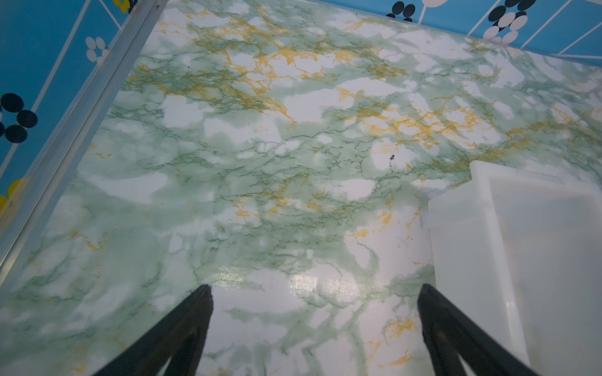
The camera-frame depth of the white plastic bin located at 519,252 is 23 centimeters.
